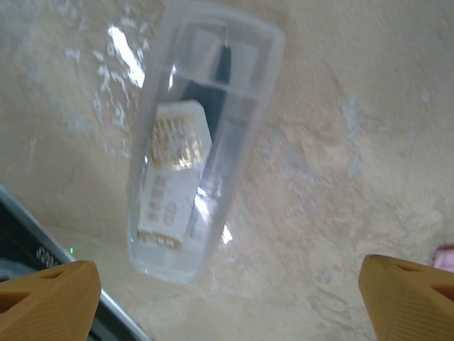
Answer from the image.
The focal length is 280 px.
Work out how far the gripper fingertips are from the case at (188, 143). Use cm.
4.8
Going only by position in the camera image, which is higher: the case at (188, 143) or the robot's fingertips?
the case at (188, 143)
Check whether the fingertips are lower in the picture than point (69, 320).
no
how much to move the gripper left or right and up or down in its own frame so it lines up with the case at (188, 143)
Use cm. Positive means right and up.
-1.5, 3.4
